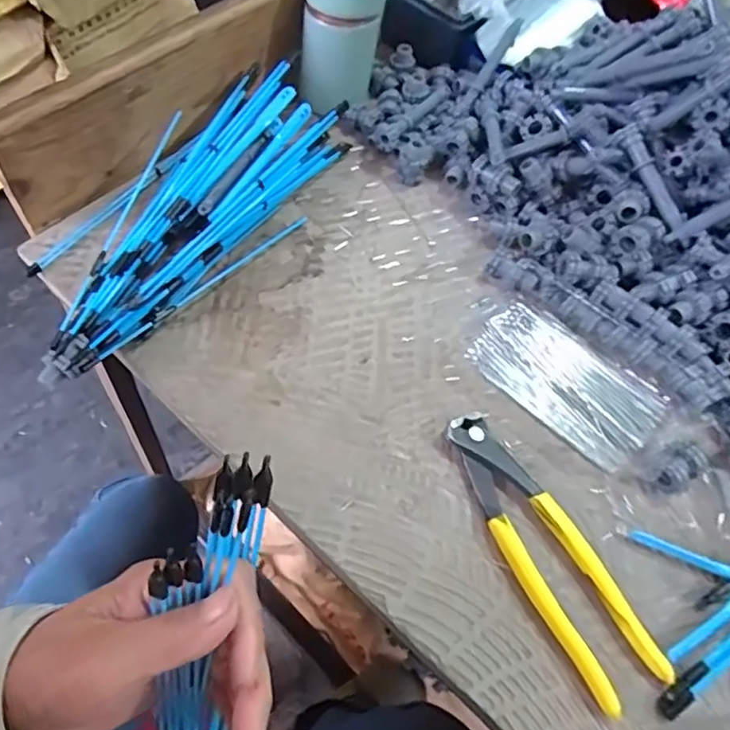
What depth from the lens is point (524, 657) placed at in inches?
13.59

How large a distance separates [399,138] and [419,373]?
0.22 meters

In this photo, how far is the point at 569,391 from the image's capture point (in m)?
0.44

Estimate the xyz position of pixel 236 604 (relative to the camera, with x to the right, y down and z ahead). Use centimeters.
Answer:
(-5.2, 9.4, 23.7)

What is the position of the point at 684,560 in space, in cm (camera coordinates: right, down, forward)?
(18.1, 11.2, 38.6)

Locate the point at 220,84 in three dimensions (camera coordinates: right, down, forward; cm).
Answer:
(-12.6, -24.1, 48.7)

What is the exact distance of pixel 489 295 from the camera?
1.535ft

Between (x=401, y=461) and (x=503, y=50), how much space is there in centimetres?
37.9

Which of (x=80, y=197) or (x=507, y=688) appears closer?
(x=507, y=688)

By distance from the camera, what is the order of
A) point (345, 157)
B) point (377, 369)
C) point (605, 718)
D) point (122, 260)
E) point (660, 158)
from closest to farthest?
point (605, 718) → point (122, 260) → point (377, 369) → point (660, 158) → point (345, 157)

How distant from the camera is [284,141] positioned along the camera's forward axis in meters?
0.47

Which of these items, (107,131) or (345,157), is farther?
(345,157)

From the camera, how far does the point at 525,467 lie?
40.2 cm

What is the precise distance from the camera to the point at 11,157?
1.224 ft

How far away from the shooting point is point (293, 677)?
99.8 centimetres

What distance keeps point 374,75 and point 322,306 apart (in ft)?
0.85

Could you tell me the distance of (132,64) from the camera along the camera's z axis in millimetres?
405

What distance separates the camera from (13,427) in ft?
3.60

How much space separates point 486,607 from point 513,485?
2.91 inches

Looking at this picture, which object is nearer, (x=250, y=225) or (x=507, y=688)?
(x=507, y=688)

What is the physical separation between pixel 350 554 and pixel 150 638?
147 mm

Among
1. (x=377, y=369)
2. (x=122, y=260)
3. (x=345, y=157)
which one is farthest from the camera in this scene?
(x=345, y=157)

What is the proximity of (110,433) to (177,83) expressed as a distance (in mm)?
845
